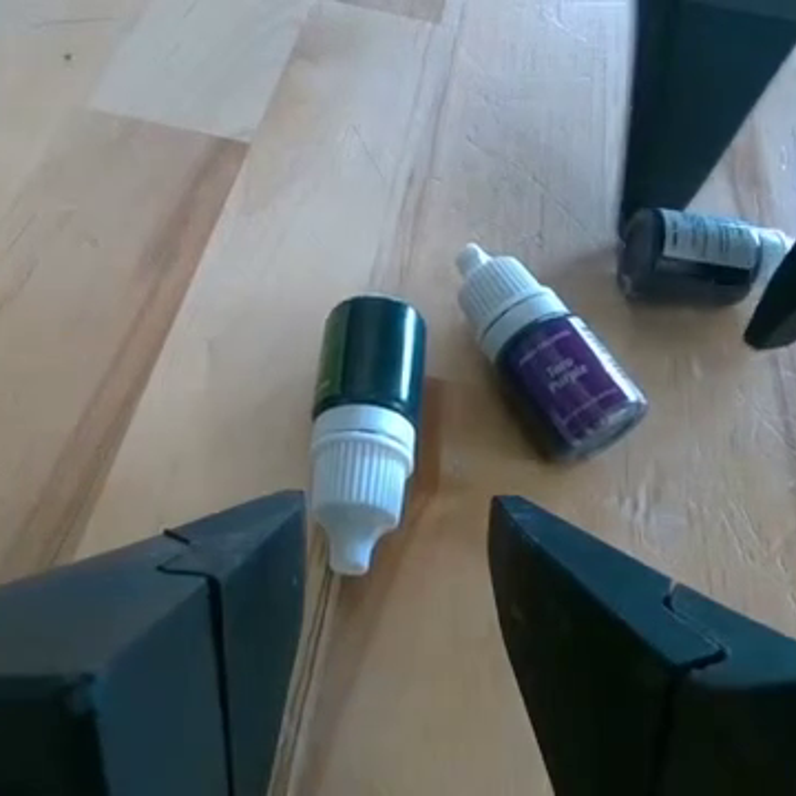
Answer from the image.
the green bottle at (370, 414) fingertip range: 2.1 centimeters.
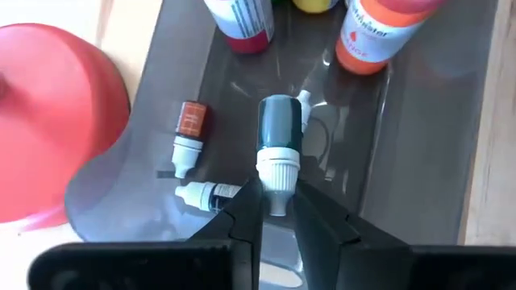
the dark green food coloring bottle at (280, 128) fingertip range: 2.7 centimeters.
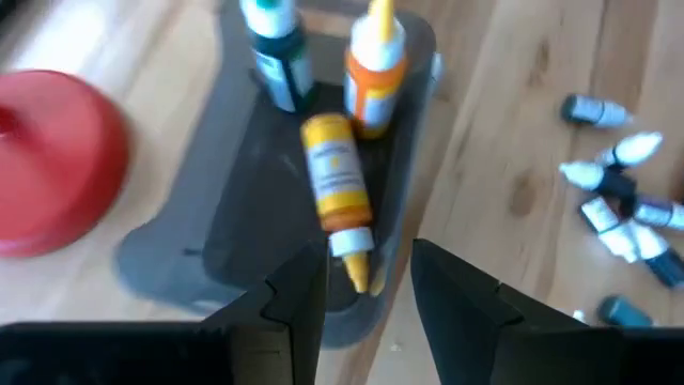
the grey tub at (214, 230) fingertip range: 18.4 centimeters.
